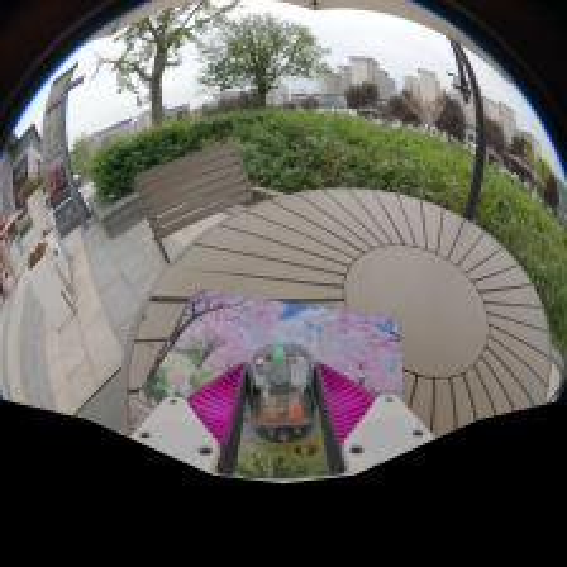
Query: Distance of pixel column 335, row 198 from camera < 97 cm? Write 1 for yes and 0 for no.
Result: 1
Query: Does pixel column 110, row 191 or pixel column 120, row 353 sit farther from the camera?
Result: In this photo, of pixel column 110, row 191 and pixel column 120, row 353, the more distant one is pixel column 110, row 191.
Query: Let me know the depth of pixel column 168, row 413. [centimeters]
Result: Relative to the camera, pixel column 168, row 413 sits at a depth of 7.8 cm.
